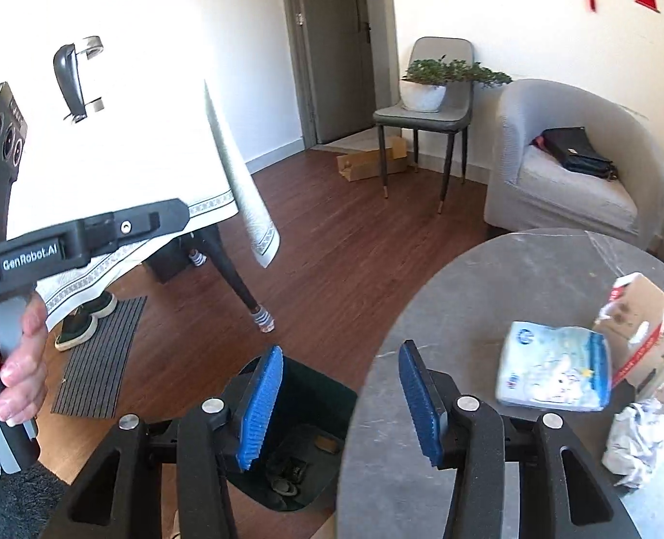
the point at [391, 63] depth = 1.41 m
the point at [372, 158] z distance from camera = 1.74 m
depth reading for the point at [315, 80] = 1.98 m
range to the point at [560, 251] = 0.24 m
